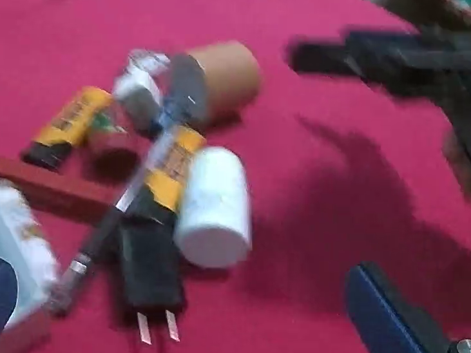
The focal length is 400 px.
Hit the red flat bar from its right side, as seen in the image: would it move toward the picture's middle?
No.
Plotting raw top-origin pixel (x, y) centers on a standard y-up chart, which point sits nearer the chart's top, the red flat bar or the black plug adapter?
The black plug adapter.
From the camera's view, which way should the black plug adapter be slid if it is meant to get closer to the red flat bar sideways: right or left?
Left.
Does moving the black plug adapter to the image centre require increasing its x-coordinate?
Yes.
